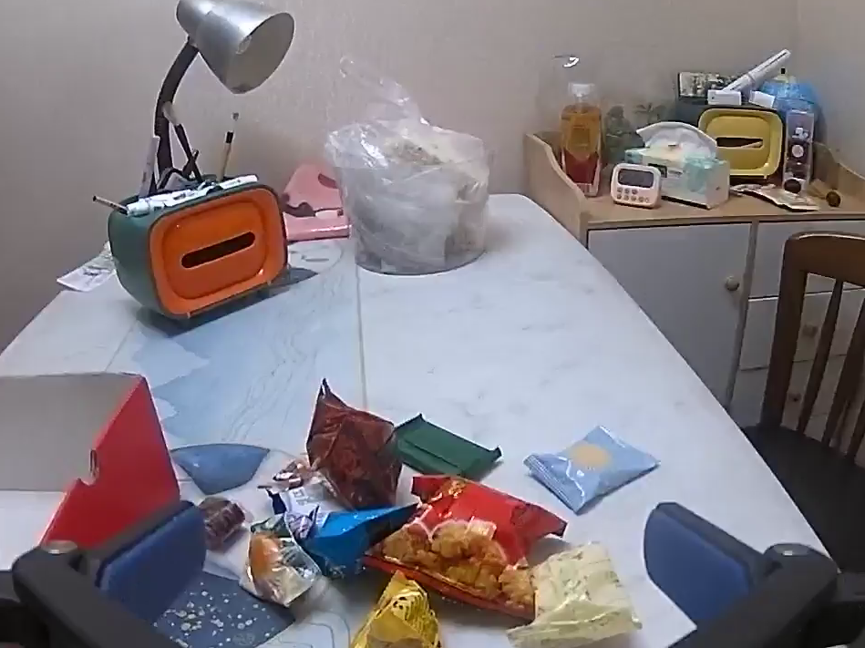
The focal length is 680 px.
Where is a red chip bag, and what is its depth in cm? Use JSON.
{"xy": [469, 537], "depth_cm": 36.5}
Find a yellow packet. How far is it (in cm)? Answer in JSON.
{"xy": [398, 632], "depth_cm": 33.6}
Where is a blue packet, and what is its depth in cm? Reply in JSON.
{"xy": [596, 463], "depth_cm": 47.9}
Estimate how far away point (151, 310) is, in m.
0.820
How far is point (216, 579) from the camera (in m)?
0.416
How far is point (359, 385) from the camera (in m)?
0.630
